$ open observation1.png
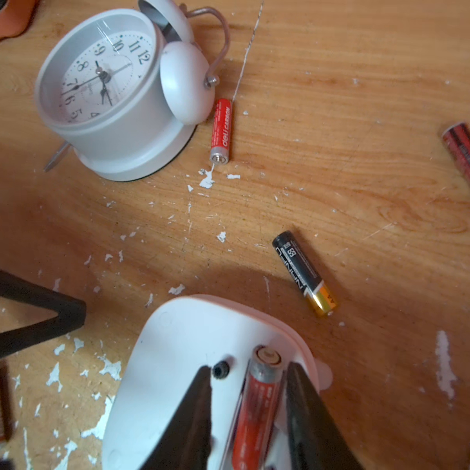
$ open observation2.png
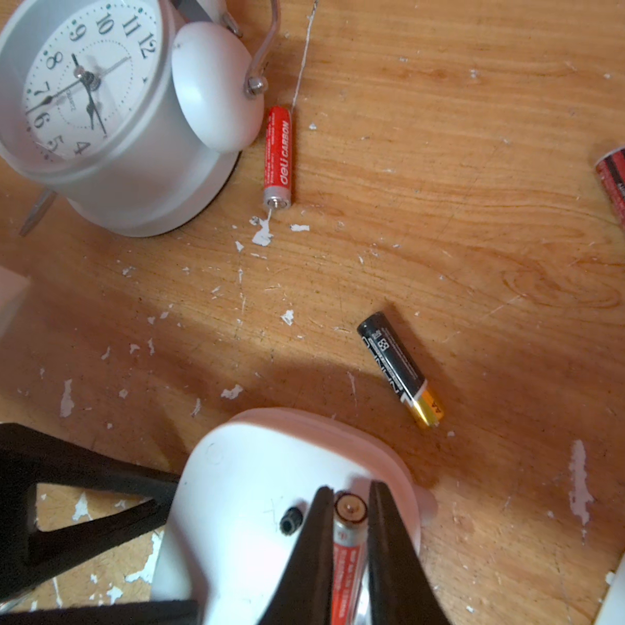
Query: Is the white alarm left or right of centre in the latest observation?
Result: left
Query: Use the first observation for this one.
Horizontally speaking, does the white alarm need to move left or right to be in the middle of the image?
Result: right
